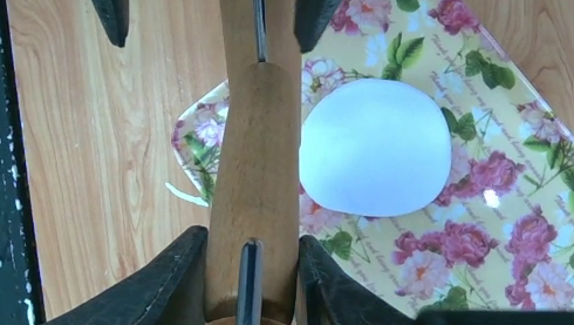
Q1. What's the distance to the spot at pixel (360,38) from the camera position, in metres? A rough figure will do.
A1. 0.35 m.

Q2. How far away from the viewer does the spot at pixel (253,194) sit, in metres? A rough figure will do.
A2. 0.12 m.

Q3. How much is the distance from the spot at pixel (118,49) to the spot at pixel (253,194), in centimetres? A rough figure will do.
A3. 27 cm.

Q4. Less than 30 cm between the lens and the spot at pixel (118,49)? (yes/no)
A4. No.

